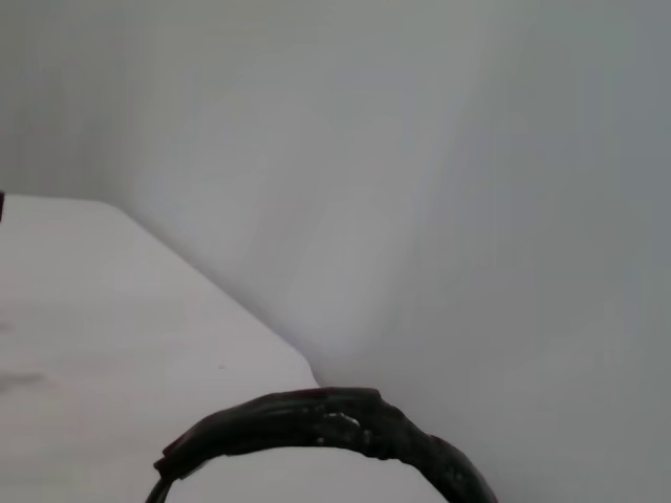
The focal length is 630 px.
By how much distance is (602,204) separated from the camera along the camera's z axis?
0.417 m

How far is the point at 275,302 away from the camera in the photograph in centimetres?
61.6

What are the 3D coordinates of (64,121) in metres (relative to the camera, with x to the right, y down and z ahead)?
(-0.377, -0.179, 0.870)

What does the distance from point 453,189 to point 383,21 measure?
15.4cm

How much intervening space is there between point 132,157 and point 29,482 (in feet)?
1.629

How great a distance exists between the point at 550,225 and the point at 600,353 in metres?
0.091

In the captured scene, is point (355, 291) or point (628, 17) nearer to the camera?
point (628, 17)

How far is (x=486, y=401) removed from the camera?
0.476 metres

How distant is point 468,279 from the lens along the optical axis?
1.578 feet

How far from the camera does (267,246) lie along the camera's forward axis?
0.620m

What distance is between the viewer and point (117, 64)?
0.783 meters

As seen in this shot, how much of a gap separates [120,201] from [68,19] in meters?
0.268

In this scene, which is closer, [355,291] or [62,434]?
[62,434]

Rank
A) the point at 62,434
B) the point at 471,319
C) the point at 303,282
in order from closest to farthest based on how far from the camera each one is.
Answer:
the point at 62,434, the point at 471,319, the point at 303,282

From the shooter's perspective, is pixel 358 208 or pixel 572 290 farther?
pixel 358 208

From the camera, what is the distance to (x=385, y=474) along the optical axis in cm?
45.0

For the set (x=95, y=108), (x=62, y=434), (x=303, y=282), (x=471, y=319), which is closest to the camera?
(x=62, y=434)

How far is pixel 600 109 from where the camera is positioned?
1.361ft

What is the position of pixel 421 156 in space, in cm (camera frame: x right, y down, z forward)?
(6.3, -7.6, 50.2)

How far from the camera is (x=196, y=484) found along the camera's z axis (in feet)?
1.241

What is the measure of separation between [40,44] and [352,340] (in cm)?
67.6

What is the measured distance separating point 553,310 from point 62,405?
333 mm

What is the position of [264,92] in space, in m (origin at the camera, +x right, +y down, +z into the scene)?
(-0.075, -0.155, 0.615)
